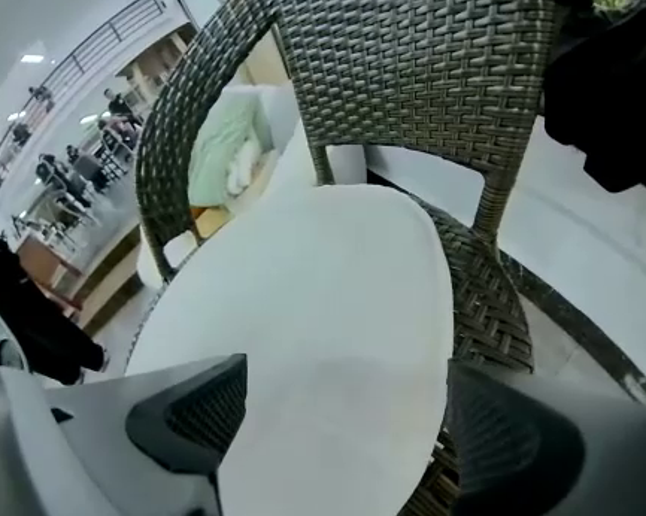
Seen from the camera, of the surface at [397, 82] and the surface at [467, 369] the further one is the surface at [397, 82].
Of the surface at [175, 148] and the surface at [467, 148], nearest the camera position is the surface at [467, 148].
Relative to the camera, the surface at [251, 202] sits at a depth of 62.2 centimeters.
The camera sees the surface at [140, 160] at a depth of 26.1 centimeters.
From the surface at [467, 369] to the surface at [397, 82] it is 22.5 centimeters.
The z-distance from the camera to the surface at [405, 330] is 15.3 centimeters.
